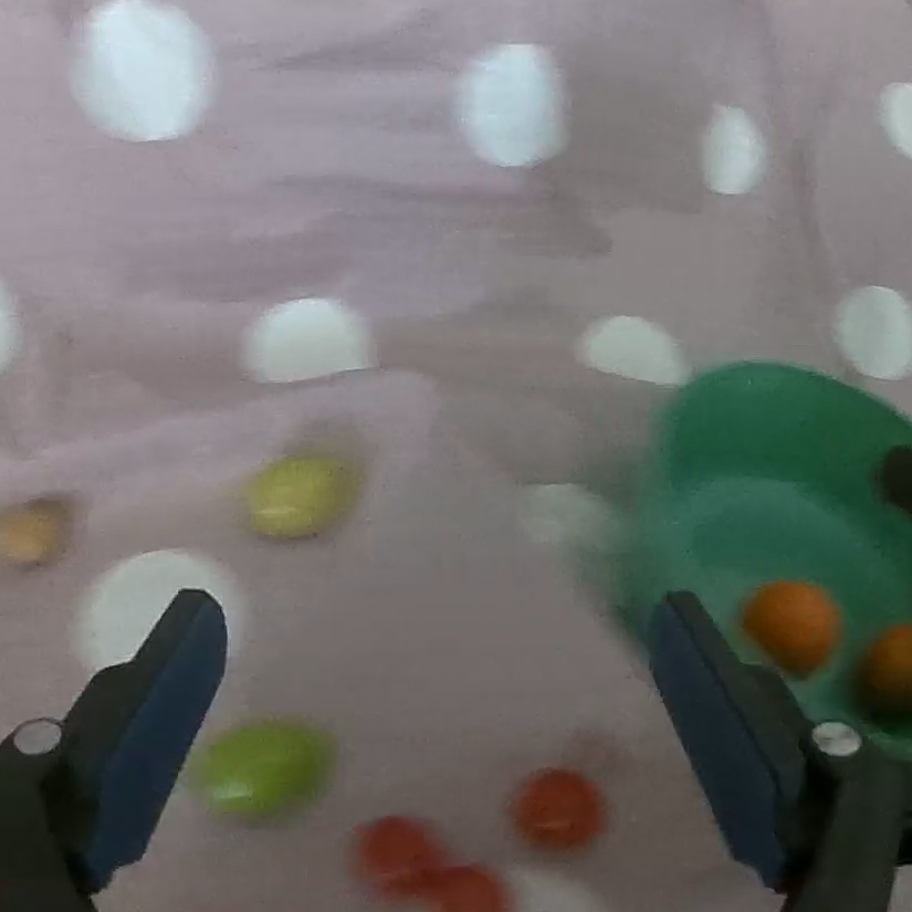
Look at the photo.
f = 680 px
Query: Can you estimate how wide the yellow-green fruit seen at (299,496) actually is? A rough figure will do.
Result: 5 centimetres wide.
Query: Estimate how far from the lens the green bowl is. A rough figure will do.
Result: It's roughly 33 centimetres from the lens.
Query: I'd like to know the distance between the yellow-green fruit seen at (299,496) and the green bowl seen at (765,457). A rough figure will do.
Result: Looks like 23 centimetres.
